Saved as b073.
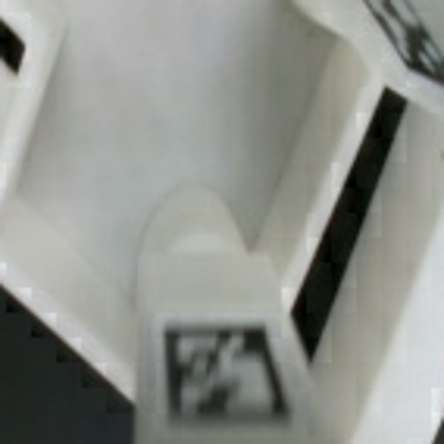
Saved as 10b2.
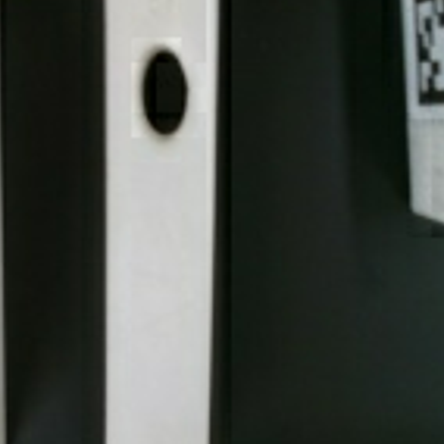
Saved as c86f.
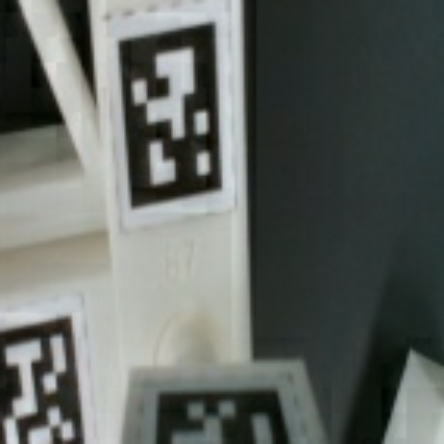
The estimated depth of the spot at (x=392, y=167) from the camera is 22.4cm.
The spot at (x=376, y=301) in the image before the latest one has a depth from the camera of 17.7cm.
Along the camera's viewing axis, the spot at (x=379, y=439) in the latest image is 24.8cm out.
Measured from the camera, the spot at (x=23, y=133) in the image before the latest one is 16.3cm away.
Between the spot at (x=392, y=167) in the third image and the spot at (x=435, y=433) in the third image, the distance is 6.6cm.
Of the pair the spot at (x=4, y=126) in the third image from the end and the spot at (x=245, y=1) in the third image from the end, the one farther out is the spot at (x=245, y=1) in the third image from the end.
